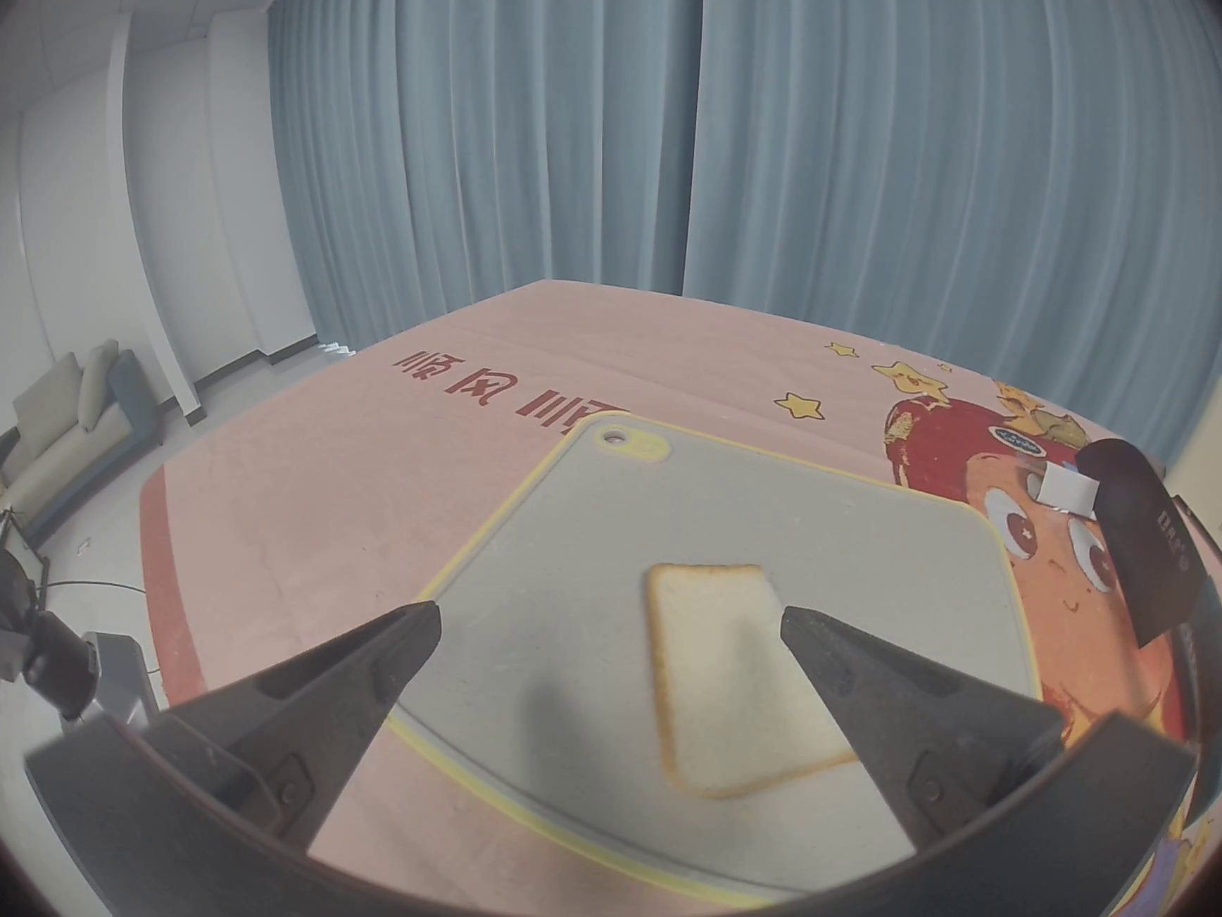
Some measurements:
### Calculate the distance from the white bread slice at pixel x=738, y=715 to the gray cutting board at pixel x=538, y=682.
Approximately 6.5 centimeters

